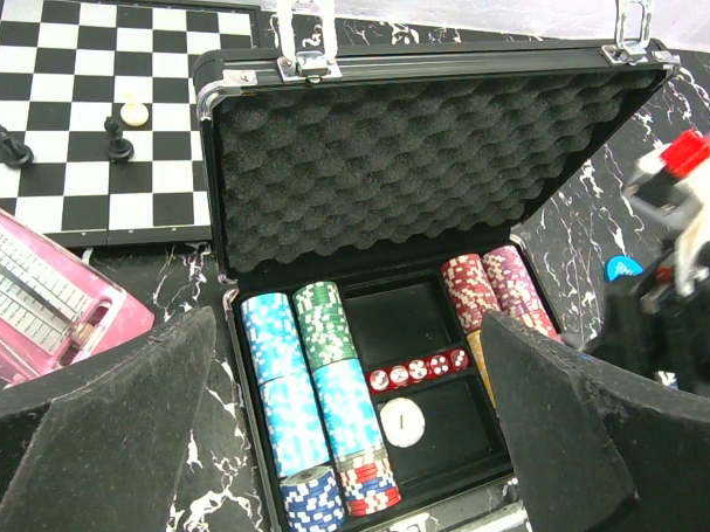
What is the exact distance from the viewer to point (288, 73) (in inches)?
8.20

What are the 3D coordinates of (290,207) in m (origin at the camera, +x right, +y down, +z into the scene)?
(-0.046, -0.041, 0.325)

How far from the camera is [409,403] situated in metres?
0.393

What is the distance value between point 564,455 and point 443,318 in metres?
0.345

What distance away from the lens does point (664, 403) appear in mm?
72

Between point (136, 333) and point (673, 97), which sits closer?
point (136, 333)

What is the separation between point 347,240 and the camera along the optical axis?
389mm

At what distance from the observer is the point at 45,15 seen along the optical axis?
0.471 metres

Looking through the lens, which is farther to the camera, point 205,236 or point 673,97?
point 673,97

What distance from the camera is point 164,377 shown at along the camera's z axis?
112 mm

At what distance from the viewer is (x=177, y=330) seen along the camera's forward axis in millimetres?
120

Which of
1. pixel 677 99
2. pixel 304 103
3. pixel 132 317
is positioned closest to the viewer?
pixel 304 103

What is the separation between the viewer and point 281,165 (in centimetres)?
27.7

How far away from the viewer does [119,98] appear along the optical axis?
448mm

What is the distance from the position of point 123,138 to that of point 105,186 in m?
0.047

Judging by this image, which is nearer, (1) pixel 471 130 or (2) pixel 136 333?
(1) pixel 471 130

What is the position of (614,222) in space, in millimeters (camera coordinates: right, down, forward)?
(315, -52, 552)

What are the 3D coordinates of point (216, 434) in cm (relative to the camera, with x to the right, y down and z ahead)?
(-10.9, 13.3, 36.1)

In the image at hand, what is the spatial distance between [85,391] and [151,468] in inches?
1.40

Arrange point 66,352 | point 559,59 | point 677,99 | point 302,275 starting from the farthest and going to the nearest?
point 677,99
point 302,275
point 66,352
point 559,59

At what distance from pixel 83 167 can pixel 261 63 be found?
0.285 meters

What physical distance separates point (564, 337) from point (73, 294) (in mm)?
428

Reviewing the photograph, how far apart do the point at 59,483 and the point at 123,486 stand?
23 millimetres
